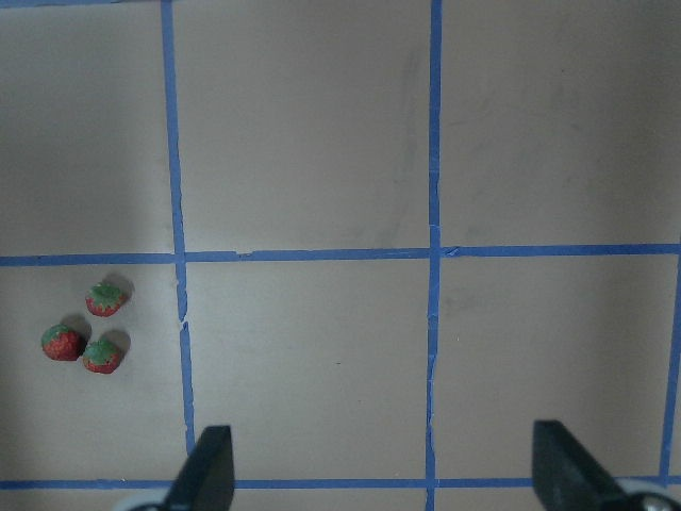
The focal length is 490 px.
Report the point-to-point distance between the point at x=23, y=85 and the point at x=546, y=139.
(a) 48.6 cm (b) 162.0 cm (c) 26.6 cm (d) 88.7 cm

a

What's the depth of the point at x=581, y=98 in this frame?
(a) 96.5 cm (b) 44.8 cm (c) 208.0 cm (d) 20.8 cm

b

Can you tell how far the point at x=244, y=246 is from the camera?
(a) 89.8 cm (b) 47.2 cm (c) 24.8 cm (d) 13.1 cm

b

